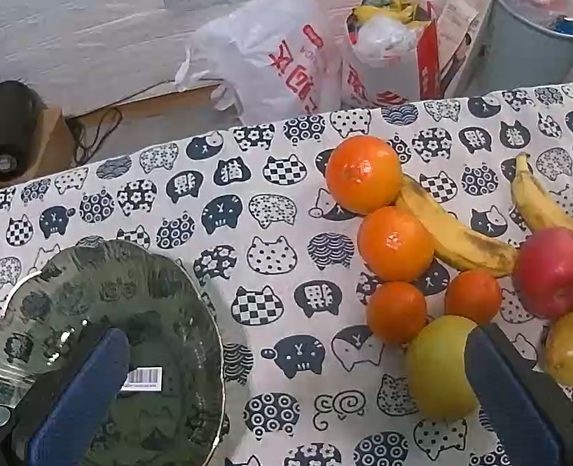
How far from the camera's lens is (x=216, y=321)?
0.337 meters

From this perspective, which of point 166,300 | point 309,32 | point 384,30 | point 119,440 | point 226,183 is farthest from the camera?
point 309,32

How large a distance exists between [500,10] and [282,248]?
2.359ft

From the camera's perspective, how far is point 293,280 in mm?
354

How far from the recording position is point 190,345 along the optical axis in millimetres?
339

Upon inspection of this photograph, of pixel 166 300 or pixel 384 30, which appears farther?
pixel 384 30

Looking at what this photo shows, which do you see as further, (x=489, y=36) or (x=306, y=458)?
(x=489, y=36)

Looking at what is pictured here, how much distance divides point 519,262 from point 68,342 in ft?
1.343

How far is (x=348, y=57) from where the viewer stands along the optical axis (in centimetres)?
78.9

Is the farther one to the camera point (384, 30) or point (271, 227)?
point (384, 30)

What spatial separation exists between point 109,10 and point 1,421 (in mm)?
904

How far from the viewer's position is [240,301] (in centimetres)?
33.8

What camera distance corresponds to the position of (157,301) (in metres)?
0.366

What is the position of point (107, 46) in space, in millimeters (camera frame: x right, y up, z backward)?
(-401, 407, -831)

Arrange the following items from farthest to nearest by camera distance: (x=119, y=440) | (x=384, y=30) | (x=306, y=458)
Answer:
(x=384, y=30)
(x=119, y=440)
(x=306, y=458)

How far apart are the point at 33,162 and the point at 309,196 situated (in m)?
0.726

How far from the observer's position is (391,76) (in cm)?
72.6

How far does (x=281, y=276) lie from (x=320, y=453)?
0.482 ft

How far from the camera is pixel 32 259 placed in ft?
1.337

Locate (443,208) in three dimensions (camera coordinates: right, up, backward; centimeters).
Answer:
(13.8, 2.0, -36.0)

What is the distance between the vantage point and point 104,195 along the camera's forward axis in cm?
41.4

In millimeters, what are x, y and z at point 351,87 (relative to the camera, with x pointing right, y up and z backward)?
(138, 305, -859)

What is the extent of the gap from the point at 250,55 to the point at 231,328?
1.849ft
